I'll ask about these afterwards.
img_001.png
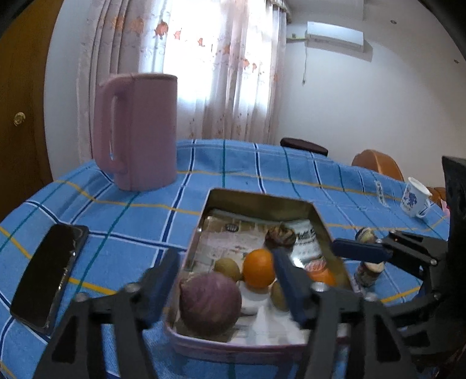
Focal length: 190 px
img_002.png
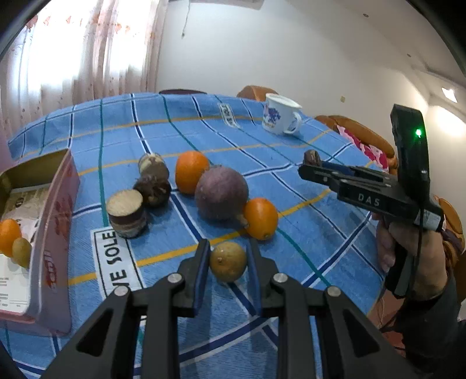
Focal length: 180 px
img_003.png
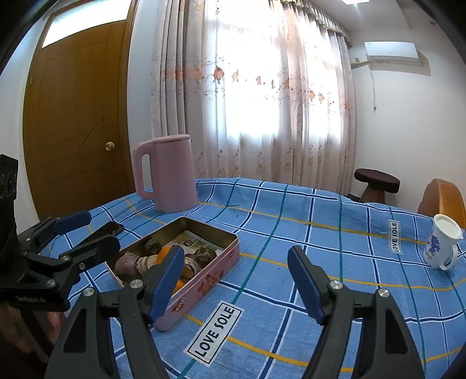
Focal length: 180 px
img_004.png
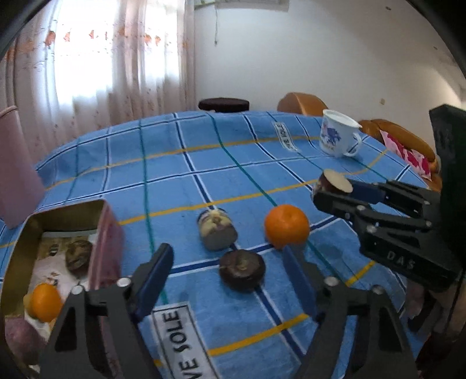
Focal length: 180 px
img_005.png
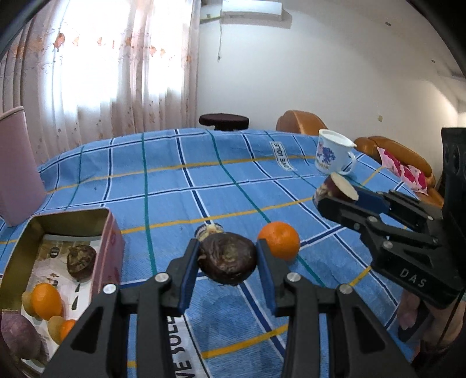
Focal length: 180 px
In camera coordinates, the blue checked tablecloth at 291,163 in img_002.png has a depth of 0.307 metres.
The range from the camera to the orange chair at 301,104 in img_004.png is 1.159 metres.
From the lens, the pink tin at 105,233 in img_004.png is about 0.130 metres away.
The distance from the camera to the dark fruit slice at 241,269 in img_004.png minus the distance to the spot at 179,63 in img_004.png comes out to -1.427 metres.
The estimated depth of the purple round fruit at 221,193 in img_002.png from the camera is 0.145 metres.
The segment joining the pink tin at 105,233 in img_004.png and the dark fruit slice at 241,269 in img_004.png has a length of 0.122 metres.
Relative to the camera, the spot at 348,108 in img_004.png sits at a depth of 1.886 metres.
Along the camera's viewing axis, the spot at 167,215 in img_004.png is 0.202 metres out.
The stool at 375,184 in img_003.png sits 1.500 metres from the camera.
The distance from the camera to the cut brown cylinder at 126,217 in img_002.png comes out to 0.123 metres.
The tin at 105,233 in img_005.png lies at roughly 0.135 metres from the camera.
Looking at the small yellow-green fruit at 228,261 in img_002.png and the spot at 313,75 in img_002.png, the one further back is the spot at 313,75 in img_002.png.
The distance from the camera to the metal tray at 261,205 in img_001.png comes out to 0.261 metres.
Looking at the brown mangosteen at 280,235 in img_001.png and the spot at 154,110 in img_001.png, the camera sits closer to the brown mangosteen at 280,235 in img_001.png.
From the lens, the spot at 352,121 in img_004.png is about 0.327 metres away.
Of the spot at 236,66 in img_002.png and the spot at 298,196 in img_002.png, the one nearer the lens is the spot at 298,196 in img_002.png.
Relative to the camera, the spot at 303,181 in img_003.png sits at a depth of 1.684 metres.
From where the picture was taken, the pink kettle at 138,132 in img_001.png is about 0.274 metres away.
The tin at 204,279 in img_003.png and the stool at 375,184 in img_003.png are 2.052 metres apart.
